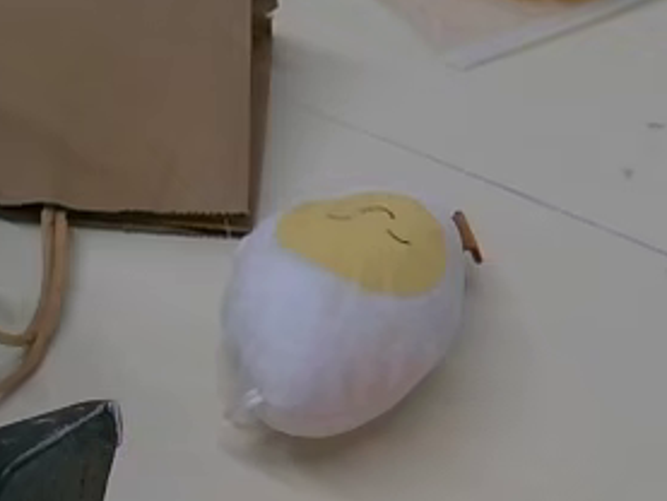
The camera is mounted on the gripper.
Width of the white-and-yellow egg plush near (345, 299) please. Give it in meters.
Roughly 0.064 m.
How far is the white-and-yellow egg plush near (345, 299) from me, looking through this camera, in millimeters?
Roughly 241 mm.
